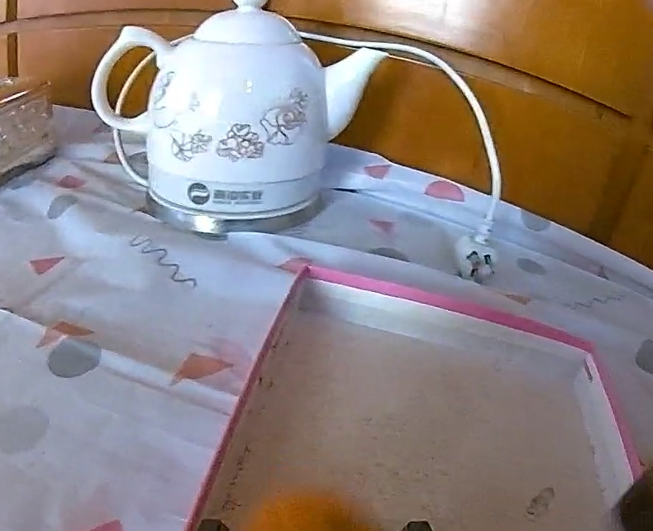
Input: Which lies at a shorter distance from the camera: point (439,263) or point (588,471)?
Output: Point (588,471), by the look of it.
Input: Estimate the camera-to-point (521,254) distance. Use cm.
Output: The camera is 45.1 cm from point (521,254).
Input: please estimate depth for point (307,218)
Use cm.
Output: About 43.0 cm.
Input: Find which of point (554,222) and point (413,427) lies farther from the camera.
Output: That's point (554,222).
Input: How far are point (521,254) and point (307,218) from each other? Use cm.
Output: It comes to 19.9 cm.
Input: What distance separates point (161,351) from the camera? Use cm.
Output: Roughly 25.6 cm.
